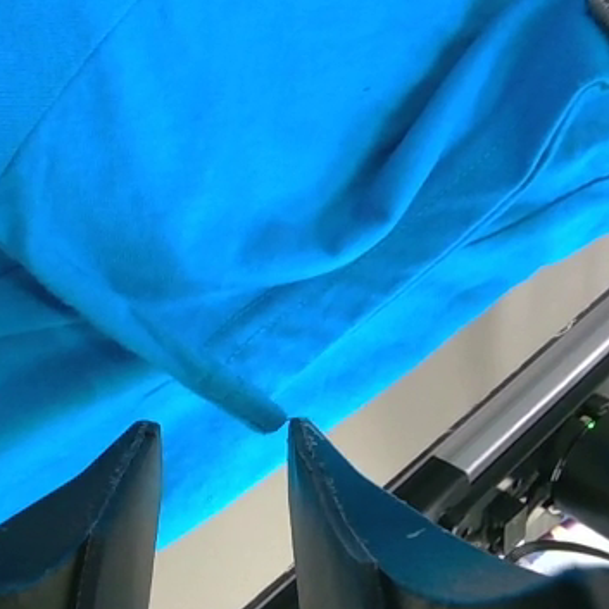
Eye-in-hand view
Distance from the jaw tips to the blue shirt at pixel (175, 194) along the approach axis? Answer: Something like 1.2 inches.
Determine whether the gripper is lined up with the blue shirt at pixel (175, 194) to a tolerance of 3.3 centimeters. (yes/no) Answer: No.
